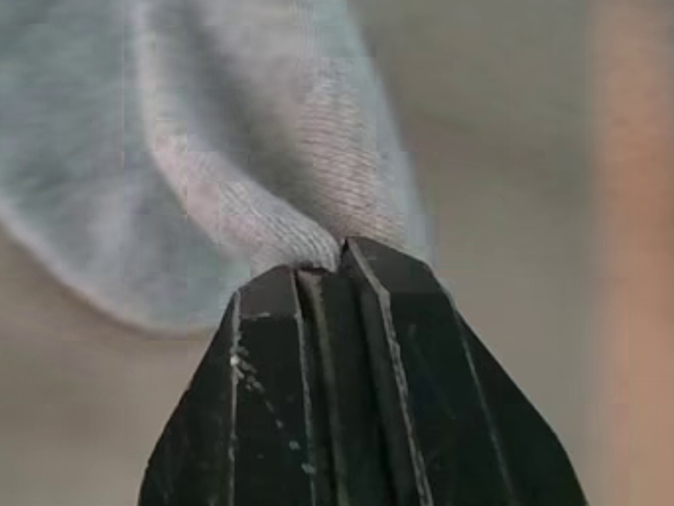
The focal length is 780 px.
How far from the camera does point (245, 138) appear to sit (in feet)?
0.367

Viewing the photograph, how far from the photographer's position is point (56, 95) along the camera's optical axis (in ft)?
0.628

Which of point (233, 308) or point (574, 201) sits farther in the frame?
point (574, 201)

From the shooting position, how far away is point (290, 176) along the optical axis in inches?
4.13

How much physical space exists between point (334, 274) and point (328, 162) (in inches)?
1.00

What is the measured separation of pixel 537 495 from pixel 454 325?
0.018 m

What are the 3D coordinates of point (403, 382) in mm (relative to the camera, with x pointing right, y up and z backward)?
(5, -11, -66)

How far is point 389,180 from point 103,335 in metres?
0.091

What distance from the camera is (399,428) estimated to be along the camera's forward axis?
0.063 metres

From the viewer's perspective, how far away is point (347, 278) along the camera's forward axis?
3.20 inches

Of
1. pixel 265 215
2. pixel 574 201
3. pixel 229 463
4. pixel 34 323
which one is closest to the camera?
pixel 229 463

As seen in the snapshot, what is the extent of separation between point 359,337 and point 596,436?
14.1 centimetres

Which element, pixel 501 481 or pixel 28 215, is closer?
pixel 501 481

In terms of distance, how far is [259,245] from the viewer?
0.093 meters

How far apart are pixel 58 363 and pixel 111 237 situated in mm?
32

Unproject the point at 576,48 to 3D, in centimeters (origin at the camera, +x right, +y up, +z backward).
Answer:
(8.3, 7.2, -28.0)

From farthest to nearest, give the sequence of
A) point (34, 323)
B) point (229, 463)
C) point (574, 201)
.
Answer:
point (574, 201)
point (34, 323)
point (229, 463)

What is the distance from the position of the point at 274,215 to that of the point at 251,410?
3.5 cm

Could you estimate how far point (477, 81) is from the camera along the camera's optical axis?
253 millimetres

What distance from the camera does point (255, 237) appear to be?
0.093m

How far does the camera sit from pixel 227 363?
0.222 ft

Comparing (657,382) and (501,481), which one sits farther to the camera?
(657,382)

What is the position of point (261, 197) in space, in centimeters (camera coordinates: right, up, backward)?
(-1.0, 0.7, -9.7)
